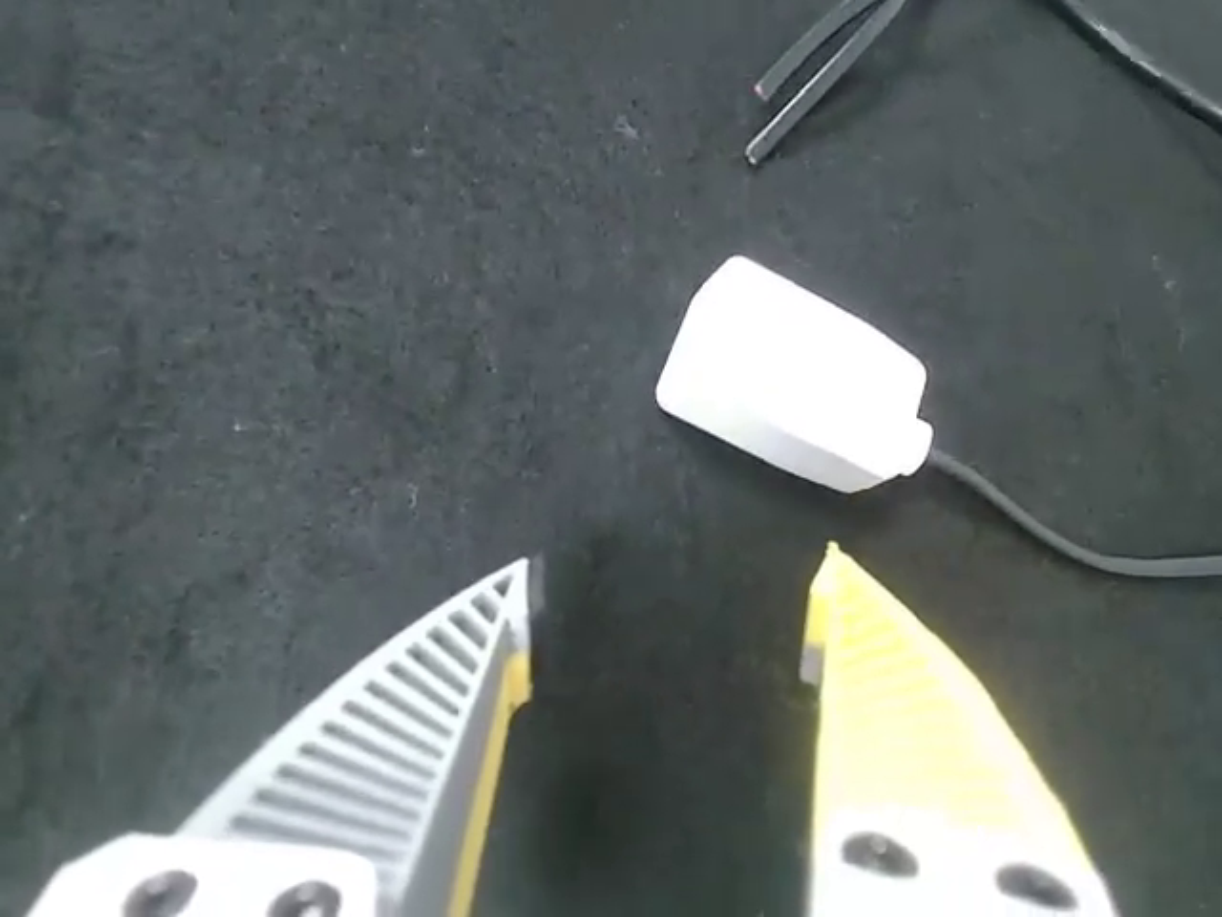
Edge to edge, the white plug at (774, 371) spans 34 mm.
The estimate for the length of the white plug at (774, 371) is 56 mm.
